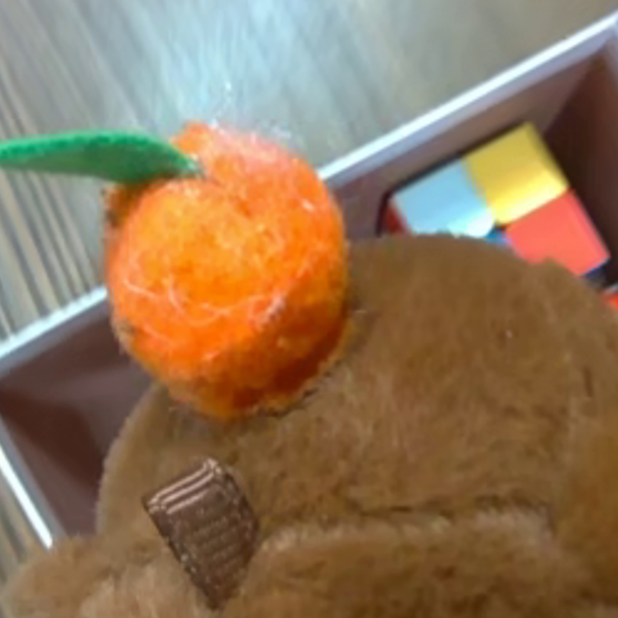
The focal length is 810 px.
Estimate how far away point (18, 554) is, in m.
0.272
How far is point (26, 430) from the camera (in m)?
0.208
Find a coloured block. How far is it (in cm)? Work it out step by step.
Location: (515, 172)
Endpoints: (479, 193), (548, 155)
Size in pixels = √((548 − 479)² + (193 − 155)²) = 79 px
Real size ≈ 2.5 cm
Depth = focal length × real size ÷ size in pixels = 810 × 2.5 ÷ 79 = 25.6 cm
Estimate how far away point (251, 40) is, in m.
0.294
